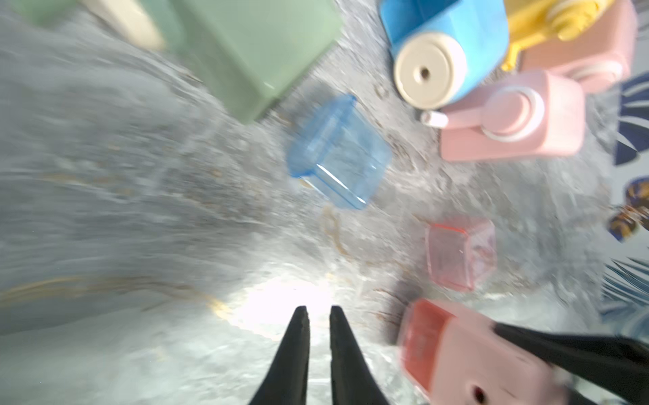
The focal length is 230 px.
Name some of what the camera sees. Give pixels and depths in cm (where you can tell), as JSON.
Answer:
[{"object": "see-through pink tray", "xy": [460, 255]}, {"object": "held sharpener", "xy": [474, 358], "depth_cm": 13.9}, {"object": "blue tray", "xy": [338, 154], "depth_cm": 13.4}]

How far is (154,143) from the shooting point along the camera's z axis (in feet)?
0.375

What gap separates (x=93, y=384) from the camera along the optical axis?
10.6 cm

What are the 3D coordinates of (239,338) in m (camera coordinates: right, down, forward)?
(-0.048, 0.083, 0.136)

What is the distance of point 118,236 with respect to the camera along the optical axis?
0.357ft

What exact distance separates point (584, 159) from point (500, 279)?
31.0 cm

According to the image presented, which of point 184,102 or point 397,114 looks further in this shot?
point 397,114

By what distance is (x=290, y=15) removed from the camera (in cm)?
8.6

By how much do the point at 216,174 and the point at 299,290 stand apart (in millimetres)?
88

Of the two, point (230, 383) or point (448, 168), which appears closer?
point (230, 383)

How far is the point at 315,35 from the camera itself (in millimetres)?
91

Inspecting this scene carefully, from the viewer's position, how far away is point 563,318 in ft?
1.207

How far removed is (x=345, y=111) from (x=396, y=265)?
0.428ft

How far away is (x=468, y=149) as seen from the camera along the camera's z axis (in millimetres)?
190

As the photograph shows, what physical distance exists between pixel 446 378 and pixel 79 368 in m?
0.204

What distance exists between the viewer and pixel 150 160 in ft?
0.373

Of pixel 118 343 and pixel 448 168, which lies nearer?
pixel 118 343

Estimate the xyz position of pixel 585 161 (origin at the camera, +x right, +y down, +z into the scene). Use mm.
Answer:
(467, -48, 396)
